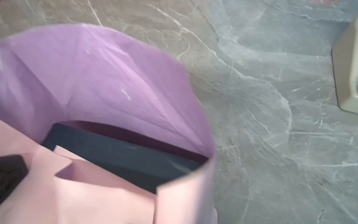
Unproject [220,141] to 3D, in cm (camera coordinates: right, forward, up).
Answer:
(5.3, 26.5, -3.7)

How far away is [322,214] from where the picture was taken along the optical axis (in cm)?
20.9

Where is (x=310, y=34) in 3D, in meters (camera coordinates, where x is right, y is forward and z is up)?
(0.207, 0.339, 0.112)

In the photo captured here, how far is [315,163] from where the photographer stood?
0.24m

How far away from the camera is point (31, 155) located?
0.421ft

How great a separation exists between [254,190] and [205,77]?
0.557 ft

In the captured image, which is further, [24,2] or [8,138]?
[24,2]

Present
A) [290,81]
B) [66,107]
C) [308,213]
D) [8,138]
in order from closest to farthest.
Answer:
[8,138] < [66,107] < [308,213] < [290,81]

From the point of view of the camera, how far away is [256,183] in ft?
0.76

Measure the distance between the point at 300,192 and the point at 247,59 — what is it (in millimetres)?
196

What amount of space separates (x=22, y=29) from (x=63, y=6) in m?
0.11

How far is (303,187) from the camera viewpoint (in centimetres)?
22.4

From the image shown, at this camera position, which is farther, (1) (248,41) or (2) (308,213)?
(1) (248,41)

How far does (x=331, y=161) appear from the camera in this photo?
0.771ft

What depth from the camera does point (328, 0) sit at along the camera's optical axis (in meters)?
0.37

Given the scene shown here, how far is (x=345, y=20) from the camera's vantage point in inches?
13.53

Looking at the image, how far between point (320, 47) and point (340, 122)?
0.405 ft

